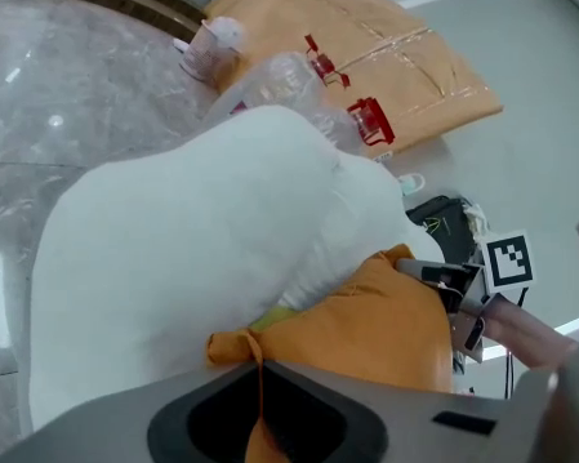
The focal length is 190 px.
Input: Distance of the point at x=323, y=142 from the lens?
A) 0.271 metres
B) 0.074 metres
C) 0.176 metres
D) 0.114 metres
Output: A) 0.271 metres
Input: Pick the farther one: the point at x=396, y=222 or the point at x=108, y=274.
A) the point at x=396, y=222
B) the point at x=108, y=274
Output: A) the point at x=396, y=222
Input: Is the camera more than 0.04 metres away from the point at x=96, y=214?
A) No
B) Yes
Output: B) Yes
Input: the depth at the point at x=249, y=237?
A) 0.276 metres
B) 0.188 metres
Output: B) 0.188 metres
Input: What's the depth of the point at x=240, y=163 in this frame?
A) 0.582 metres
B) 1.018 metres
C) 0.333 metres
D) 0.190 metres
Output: D) 0.190 metres
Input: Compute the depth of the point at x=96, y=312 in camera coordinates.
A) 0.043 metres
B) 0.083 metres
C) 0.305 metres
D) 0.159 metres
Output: B) 0.083 metres
